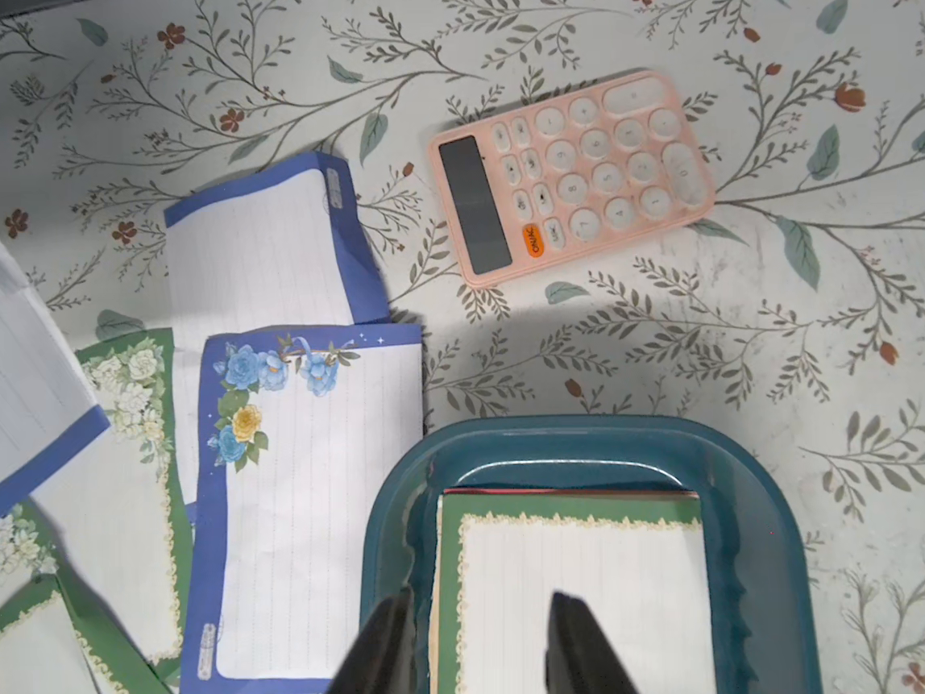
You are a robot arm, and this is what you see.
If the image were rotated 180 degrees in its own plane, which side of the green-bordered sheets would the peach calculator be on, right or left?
left

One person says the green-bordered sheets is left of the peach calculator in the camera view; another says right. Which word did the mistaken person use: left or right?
right

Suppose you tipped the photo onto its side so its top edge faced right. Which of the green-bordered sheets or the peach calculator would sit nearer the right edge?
the peach calculator

